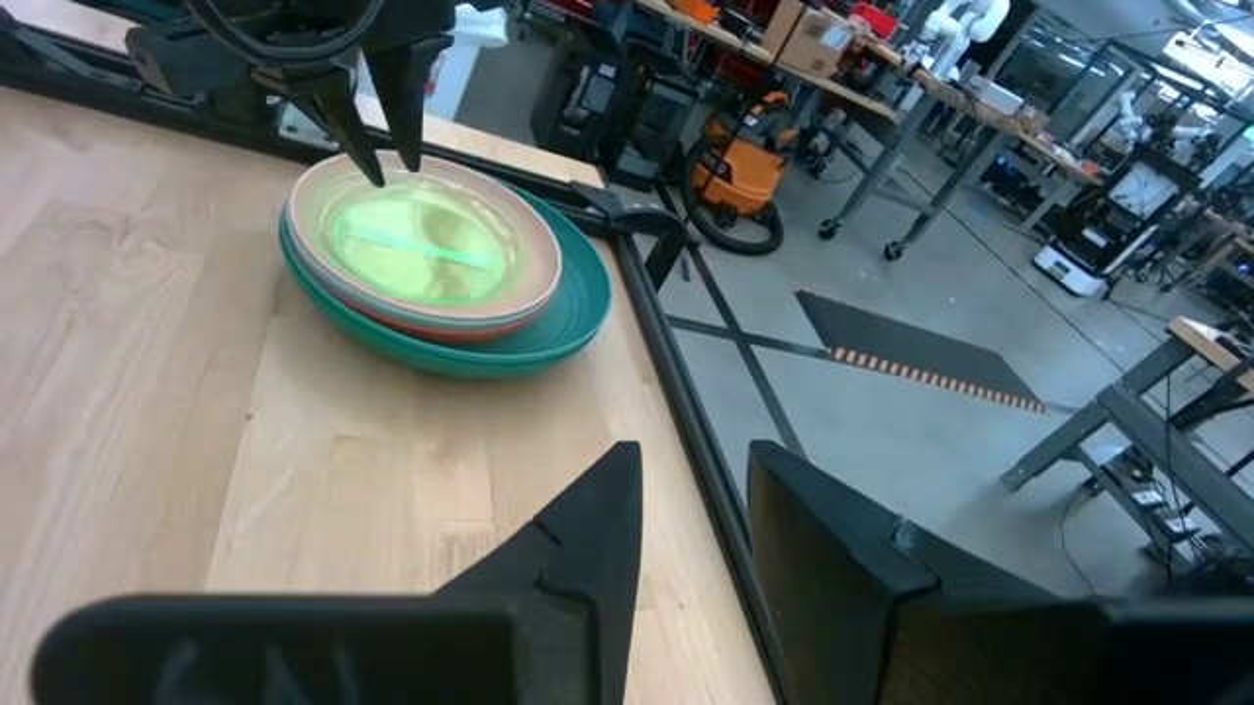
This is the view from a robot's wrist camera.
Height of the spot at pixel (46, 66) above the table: 2.4 centimeters
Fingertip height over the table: 25.1 centimeters
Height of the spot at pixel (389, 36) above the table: 20.4 centimeters
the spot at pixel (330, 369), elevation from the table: 0.0 centimeters
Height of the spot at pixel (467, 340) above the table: 3.5 centimeters
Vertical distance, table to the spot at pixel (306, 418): 0.0 centimeters
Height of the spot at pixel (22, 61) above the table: 2.2 centimeters
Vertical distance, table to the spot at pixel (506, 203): 6.4 centimeters
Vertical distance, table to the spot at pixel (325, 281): 4.8 centimeters
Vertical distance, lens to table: 32.3 centimeters
